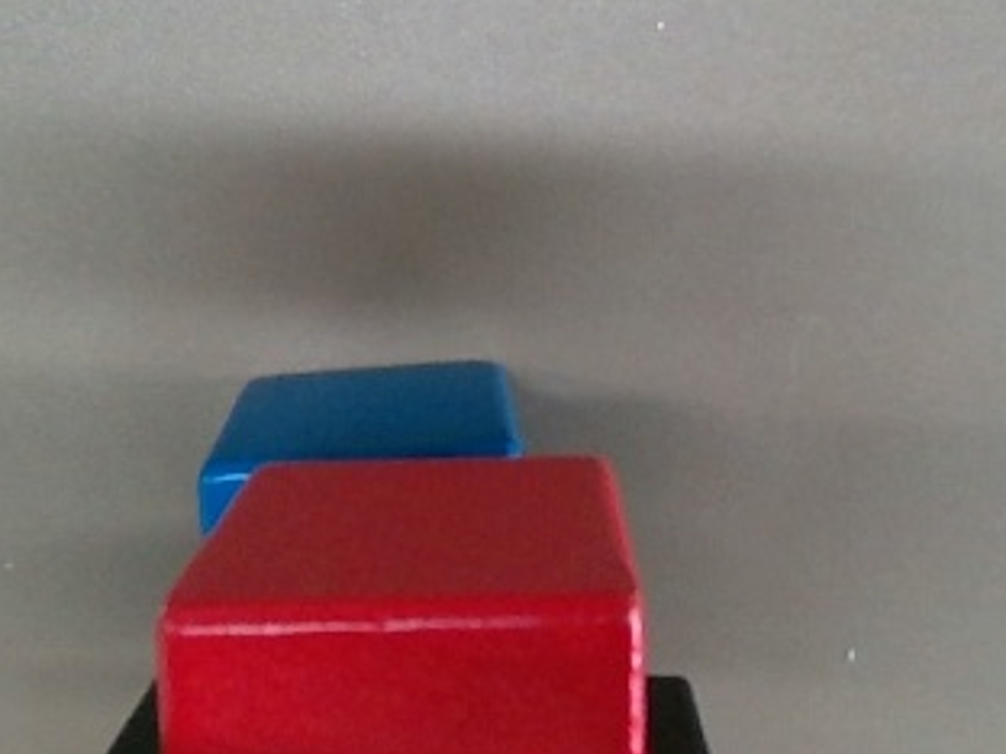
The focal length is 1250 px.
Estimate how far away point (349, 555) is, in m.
0.137
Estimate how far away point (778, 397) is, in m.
0.240
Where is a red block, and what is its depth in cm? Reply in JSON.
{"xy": [401, 642], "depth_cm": 12.4}
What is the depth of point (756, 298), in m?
0.235
